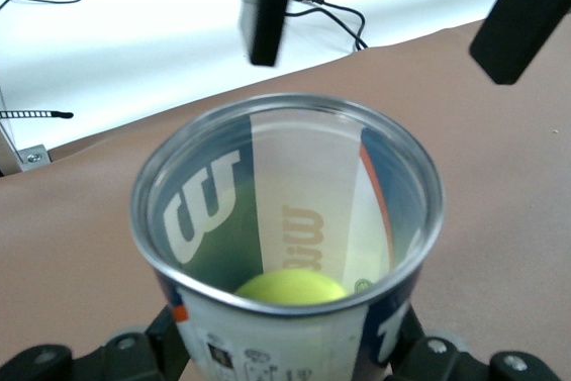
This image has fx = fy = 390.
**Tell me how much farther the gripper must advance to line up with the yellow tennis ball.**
1.1 cm.

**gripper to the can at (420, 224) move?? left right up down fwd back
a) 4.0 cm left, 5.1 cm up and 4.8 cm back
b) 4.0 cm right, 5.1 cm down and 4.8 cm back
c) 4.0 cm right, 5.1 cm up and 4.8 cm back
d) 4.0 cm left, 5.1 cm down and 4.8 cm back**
c

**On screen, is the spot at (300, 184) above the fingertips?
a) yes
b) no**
a

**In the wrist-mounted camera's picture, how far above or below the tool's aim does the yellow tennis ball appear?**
0.9 cm up.

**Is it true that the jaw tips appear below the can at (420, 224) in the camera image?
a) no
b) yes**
b

